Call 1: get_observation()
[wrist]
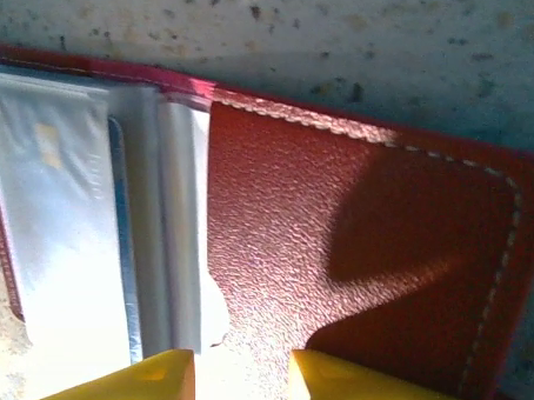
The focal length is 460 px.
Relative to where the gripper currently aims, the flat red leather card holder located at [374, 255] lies 0.02 meters right and 0.03 meters up.
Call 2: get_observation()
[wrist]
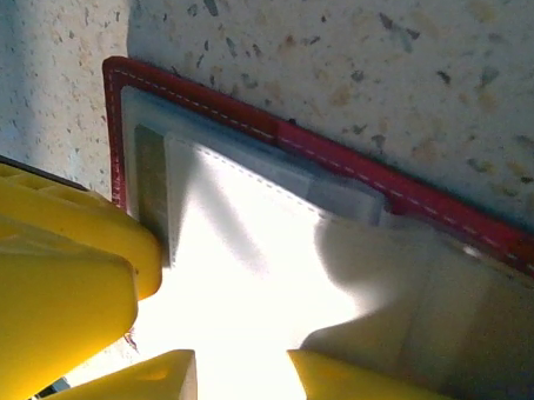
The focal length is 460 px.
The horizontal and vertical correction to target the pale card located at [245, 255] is 0.00 meters right and 0.02 meters up.
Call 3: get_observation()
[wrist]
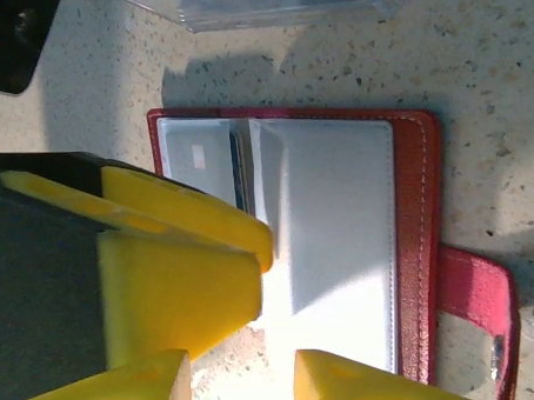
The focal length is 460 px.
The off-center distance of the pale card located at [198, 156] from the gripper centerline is 0.02 meters left.
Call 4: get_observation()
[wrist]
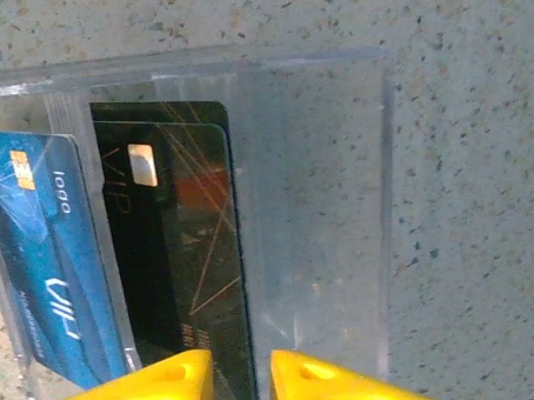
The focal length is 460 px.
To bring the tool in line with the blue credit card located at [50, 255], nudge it left.
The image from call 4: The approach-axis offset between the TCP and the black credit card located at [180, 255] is 0.03 meters.
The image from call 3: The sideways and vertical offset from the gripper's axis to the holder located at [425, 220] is 0.05 meters right and 0.01 meters up.
